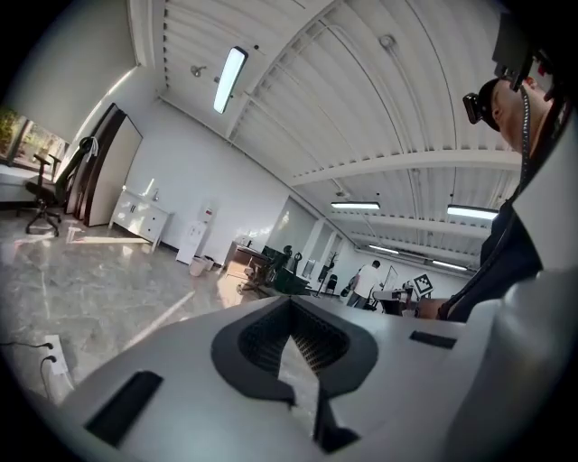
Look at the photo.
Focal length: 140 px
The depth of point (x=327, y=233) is 5.275 m.
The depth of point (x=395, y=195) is 2.365 m.
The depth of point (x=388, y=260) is 4.747 m.
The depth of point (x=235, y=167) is 2.990 m.
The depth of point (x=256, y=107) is 1.777 m.
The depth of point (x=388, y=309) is 0.345 m.
